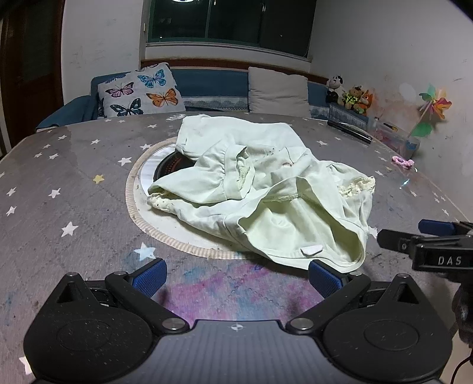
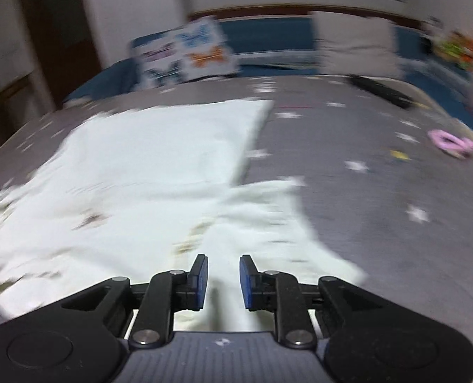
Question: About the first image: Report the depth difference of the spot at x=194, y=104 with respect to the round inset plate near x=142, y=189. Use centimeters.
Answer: 143.5 centimeters

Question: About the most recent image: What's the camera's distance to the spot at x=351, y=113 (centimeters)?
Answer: 38.8 centimeters

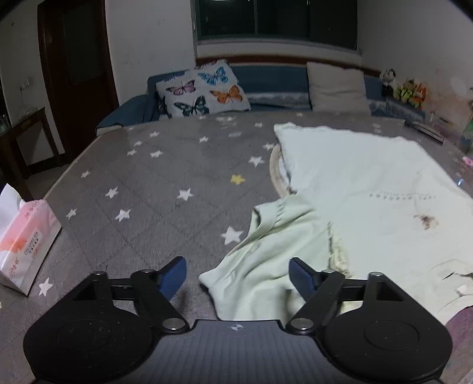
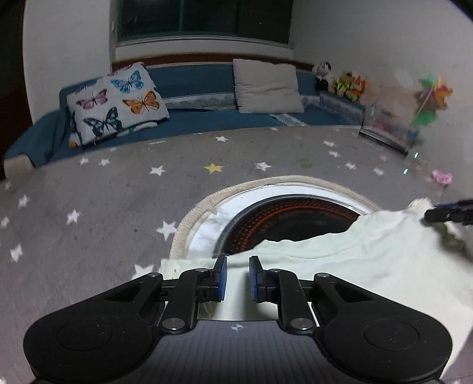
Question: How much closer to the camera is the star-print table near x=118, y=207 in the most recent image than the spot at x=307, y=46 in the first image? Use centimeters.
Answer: 207.1 centimeters

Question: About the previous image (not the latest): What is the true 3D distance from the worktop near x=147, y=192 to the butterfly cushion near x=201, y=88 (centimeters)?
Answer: 140.2 centimeters

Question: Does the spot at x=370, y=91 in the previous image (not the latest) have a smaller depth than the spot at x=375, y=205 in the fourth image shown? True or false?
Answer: False

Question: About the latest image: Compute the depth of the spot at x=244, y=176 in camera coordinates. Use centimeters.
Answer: 30.9 centimeters

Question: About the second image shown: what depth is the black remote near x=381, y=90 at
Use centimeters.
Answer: 43.4 centimeters

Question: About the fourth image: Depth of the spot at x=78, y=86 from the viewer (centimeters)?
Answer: 106.5 centimeters

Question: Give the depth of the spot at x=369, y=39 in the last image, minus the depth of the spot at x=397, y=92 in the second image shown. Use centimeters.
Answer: 85.6 centimeters

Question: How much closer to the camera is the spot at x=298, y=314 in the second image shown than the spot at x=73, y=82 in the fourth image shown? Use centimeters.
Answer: 106.7 centimeters

